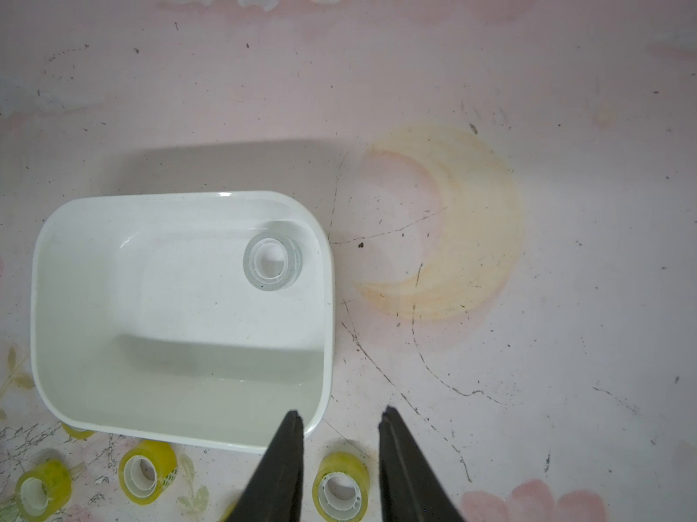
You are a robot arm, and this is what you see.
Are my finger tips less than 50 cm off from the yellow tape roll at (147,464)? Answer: yes
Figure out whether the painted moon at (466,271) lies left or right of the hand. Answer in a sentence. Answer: Relative to the gripper, the painted moon is on the right.
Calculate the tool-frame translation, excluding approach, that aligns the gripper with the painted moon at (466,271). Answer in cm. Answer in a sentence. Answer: It's 10.1 cm to the right and 2.6 cm down in the gripper's frame.
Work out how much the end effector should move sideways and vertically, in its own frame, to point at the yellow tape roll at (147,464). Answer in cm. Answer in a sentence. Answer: It's 18.9 cm to the left and 21.2 cm down in the gripper's frame.
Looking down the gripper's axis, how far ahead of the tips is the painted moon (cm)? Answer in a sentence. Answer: Projected onto the approach axis, the distance from the fingertips to the painted moon comes to 14.5 cm.
